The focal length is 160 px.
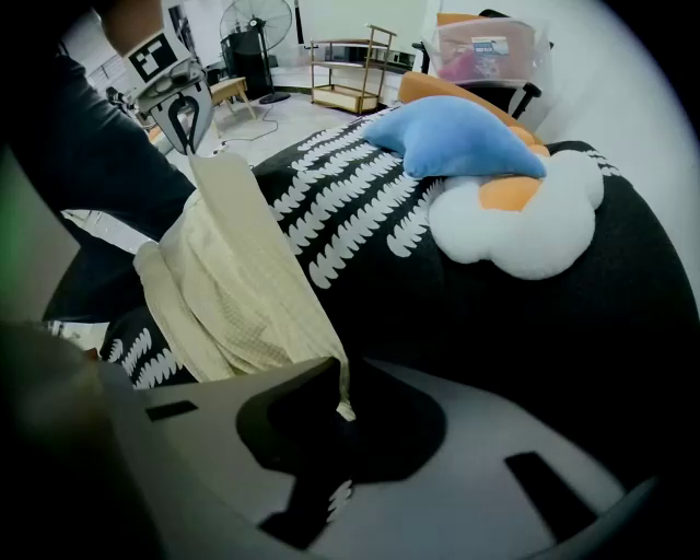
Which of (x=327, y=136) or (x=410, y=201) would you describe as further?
(x=327, y=136)

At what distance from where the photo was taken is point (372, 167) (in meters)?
0.292

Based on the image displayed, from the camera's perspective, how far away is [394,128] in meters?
0.261

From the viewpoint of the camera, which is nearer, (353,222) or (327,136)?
(353,222)

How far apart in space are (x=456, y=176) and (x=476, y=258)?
0.595ft

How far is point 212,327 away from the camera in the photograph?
0.177m

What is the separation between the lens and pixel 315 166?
29.3 centimetres

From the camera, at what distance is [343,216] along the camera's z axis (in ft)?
0.831

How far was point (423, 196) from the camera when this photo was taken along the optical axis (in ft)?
0.885

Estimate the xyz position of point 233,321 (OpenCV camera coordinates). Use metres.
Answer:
(-0.149, 0.055, 0.183)

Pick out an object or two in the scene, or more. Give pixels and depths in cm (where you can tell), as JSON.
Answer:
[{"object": "blue star cushion", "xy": [454, 138], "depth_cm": 18.6}, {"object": "shorts", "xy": [230, 280]}, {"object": "white flower cushion", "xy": [524, 223]}]

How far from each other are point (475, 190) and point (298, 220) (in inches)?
12.11

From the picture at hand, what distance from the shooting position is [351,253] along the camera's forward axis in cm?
23.9

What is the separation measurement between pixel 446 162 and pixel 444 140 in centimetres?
3.6

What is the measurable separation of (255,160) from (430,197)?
1278mm

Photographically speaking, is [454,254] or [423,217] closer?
[454,254]

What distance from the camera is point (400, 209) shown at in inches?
10.38

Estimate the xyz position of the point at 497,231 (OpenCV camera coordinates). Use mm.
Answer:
(201, -64, 177)
